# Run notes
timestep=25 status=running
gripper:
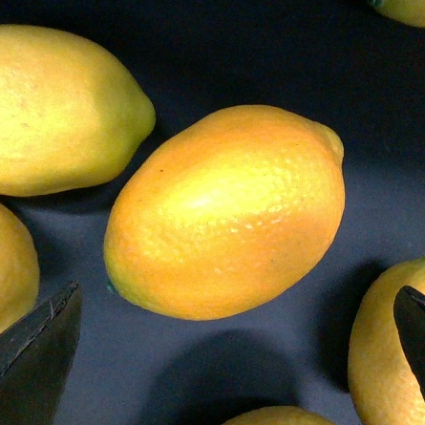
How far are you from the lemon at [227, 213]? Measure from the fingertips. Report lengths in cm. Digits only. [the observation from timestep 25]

2.3

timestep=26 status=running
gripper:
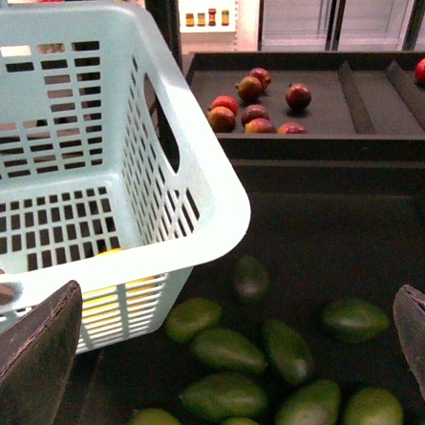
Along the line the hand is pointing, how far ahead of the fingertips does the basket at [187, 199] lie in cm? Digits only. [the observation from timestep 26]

14.7

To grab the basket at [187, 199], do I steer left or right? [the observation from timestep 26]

left

